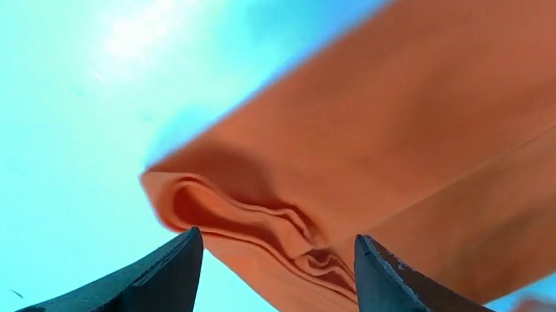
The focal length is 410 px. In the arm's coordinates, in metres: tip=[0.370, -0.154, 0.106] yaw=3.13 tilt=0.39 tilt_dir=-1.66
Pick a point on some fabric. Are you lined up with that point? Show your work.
Fabric: at (454, 133)
Spot straight below the gripper: (279, 150)
Offset right in the image ≈ 0.096 m
Offset up in the image ≈ 0.011 m
Image right, in the arm's axes = (cos(yaw), sin(yaw)) = (cos(3.13), sin(3.13)) = (-1.000, 0.012)
Image up, in the arm's axes = (-sin(yaw), cos(yaw)) = (-0.012, -1.000)
Move = offset right · image right + offset up · image up = 0.096 · (-1.000, 0.012) + 0.011 · (-0.012, -1.000) = (-0.096, -0.010) m
New position = tip + move = (0.370, -0.154) + (-0.096, -0.010) = (0.274, -0.164) m
Distance to move = √((-0.096)² + (-0.010)²) = 0.097 m
Lined up (within 0.02 m)? 0.097 ≥ 0.02, so no
